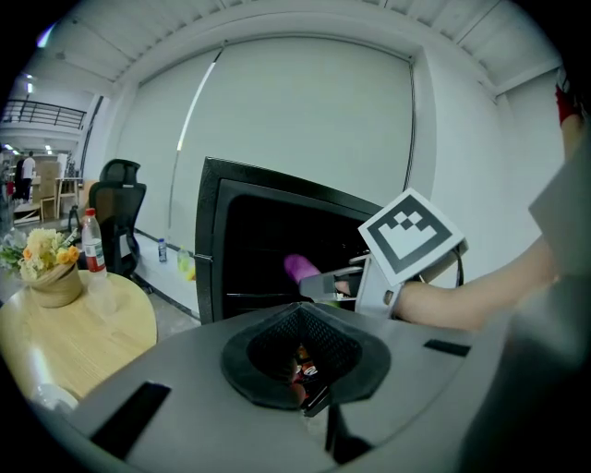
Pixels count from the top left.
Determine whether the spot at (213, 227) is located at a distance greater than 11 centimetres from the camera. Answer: yes
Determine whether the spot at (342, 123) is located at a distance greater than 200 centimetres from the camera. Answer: no
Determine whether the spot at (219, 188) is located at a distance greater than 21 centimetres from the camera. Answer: no
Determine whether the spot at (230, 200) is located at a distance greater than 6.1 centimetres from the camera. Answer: yes
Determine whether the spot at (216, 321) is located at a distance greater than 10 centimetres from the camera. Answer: yes
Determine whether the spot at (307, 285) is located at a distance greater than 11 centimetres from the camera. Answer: yes
